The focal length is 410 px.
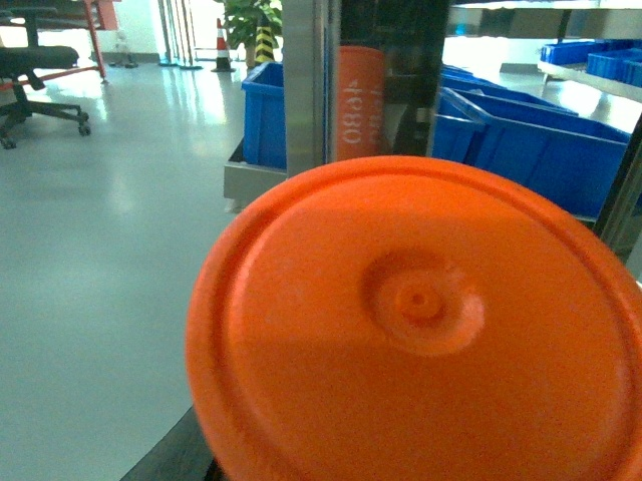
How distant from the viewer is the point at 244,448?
0.060 m

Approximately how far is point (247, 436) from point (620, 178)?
926 mm

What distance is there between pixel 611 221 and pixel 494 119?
31.1 centimetres

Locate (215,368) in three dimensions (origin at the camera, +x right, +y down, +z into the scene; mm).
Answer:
(-19, 19, 67)

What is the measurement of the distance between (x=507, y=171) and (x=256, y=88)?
54.5 centimetres

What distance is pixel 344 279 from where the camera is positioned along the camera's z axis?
0.077m

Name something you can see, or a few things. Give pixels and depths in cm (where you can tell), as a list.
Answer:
- steel post (306, 90)
- office chair (40, 60)
- capacitor (421, 321): 7.2 cm

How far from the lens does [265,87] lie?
2.456 feet

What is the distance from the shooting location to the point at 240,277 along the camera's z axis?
0.250 ft

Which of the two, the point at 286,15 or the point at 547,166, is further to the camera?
the point at 547,166

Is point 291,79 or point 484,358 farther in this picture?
point 291,79

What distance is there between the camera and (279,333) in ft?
0.233

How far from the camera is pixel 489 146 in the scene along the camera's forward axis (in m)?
0.829

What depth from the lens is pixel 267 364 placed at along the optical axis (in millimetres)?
68

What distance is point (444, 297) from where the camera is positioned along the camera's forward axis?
2.98 inches

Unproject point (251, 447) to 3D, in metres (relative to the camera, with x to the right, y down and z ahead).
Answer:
(-0.012, 0.029, 0.060)

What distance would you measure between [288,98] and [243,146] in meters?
0.269

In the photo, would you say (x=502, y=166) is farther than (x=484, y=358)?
Yes
